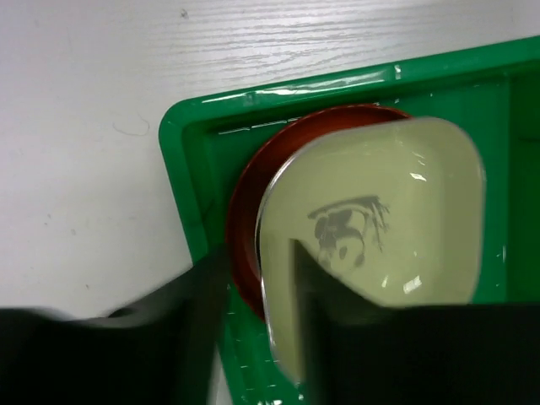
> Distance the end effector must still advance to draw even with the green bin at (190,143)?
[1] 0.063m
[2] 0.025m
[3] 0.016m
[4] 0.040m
1
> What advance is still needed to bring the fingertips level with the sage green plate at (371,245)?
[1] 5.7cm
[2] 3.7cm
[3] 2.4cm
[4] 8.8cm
2
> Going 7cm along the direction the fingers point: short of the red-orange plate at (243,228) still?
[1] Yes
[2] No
2
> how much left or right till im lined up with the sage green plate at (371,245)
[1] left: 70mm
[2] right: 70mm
2
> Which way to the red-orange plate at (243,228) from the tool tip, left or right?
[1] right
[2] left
2
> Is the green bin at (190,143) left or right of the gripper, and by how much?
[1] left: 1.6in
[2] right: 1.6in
1
